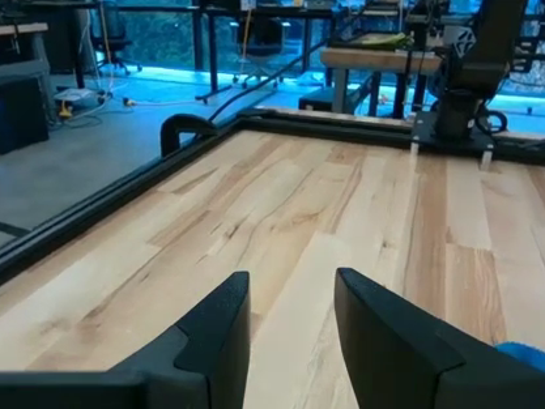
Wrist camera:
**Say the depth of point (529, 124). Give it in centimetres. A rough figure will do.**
Close to 349 cm.

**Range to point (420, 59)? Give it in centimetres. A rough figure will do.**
I'd say 178 cm.

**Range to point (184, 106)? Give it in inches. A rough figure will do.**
It's roughly 157 in from the lens.

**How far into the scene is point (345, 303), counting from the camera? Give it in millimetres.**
Roughly 95 mm.

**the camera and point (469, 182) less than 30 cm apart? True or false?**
false

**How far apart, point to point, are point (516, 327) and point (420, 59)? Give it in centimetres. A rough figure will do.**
About 166 cm.

